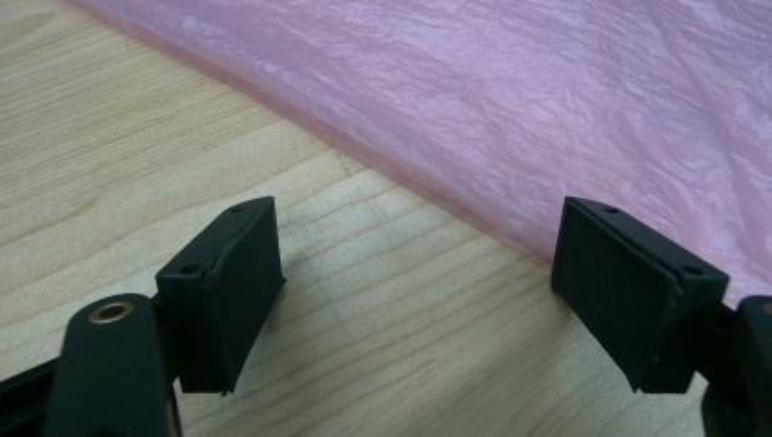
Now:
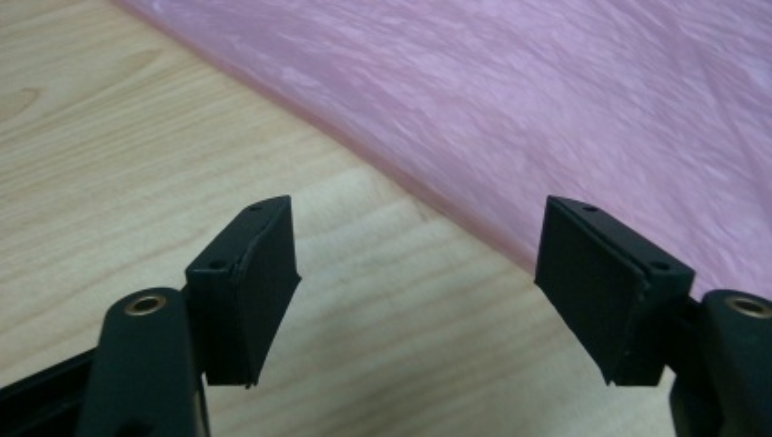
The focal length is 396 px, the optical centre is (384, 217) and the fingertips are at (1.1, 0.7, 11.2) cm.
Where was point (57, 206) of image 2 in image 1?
out of view
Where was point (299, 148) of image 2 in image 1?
[209, 107]
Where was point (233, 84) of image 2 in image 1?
[136, 46]
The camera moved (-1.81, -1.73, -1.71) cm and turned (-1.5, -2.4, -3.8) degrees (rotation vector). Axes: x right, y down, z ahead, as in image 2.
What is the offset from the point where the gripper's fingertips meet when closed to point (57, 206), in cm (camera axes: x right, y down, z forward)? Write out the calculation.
Same point in image 1: out of view, so can't triangulate
Estimated depth ≈ 13.8 cm
Right of the camera = (x − centre x) × depth / focal length = (57 − 384) × 13.8 / 396 = -11.4 cm
Down from the camera = (y − centre y) × depth / focal length = (206 − 217) × 13.8 / 396 = -0.4 cm
Offset = (right, down, depth) − fingertips = (-11.4, -0.4, 13.8) − (1.1, 0.7, 11.2) = (-12.5, -1.1, 2.6) cm
Between the fingers? no
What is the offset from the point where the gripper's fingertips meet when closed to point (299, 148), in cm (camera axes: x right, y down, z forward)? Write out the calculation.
Same point in image 1: (209, 107)
Lens distortion: small
Corrected for the turn = (209, 107) rotated by (1.5, 2.4, 3.8) degrees = (235, 87)
Shift in x = 235 − 299 = -64 px
Pixels from centre = 235 − 384 = -149 px
Depth = (focal length × move right − pixels from centre × move ahead) / shift = (396 × (-1.81) − (-149) × (-1.71)) / (-64) = (-716.76 − 254.79) / (-64) = -971.55 / (-64) = 15.2 cm
Right of the camera = (x − centre x) × depth / focal length = (299 − 384) × 15.2 / 396 = -3.3 cm
Down from the camera = (y − centre y) × depth / focal length = (148 − 217) × 15.2 / 396 = -2.6 cm
Offset = (right, down, depth) − fingertips = (-3.3, -2.6, 15.2) − (1.1, 0.7, 11.2) = (-4.4, -3.3, 4.0) cm
Between the fingers? no
